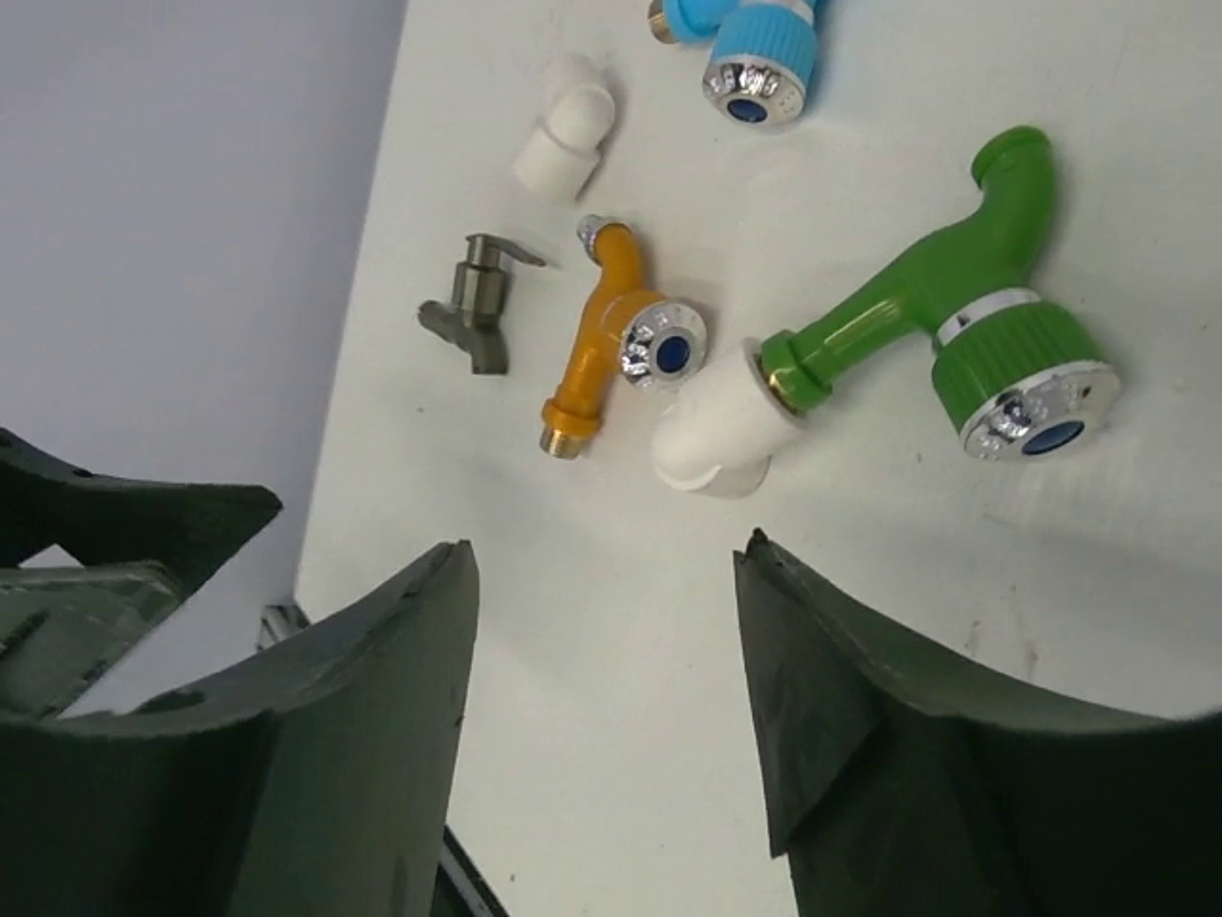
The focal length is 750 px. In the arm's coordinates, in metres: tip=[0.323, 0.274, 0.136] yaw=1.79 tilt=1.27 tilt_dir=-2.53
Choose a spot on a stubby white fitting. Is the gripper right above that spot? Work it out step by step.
Stubby white fitting: pixel (728, 425)
Spot straight below the gripper: (926, 574)
Error right in the picture ≈ -0.040 m
Error up in the picture ≈ 0.049 m
Picture right, in the arm's axes = (cos(yaw), sin(yaw)) = (cos(1.79), sin(1.79)) = (-0.217, 0.976)
Picture up, in the arm's axes = (-sin(yaw), cos(yaw)) = (-0.976, -0.217)
Move = error right × picture right + error up × picture up = -0.040 × (-0.217, 0.976) + 0.049 × (-0.976, -0.217) = (-0.039, -0.050) m
New position = tip + move = (0.323, 0.274) + (-0.039, -0.050) = (0.284, 0.224) m
Length of the move = √((-0.039)² + (-0.050)²) = 0.063 m
Lined up (within 0.02 m)? 0.063 ≥ 0.02, so no
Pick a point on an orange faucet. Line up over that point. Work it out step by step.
Orange faucet: pixel (642, 335)
Spot straight below the gripper: (926, 574)
Error right in the picture ≈ -0.086 m
Error up in the picture ≈ 0.094 m
Picture right, in the arm's axes = (cos(yaw), sin(yaw)) = (cos(1.79), sin(1.79)) = (-0.217, 0.976)
Picture up, in the arm's axes = (-sin(yaw), cos(yaw)) = (-0.976, -0.217)
Move = error right × picture right + error up × picture up = -0.086 × (-0.217, 0.976) + 0.094 × (-0.976, -0.217) = (-0.073, -0.104) m
New position = tip + move = (0.323, 0.274) + (-0.073, -0.104) = (0.250, 0.170) m
Length of the move = √((-0.073)² + (-0.104)²) = 0.127 m
Lined up to begin with (within 0.02 m)? 0.127 ≥ 0.02, so no
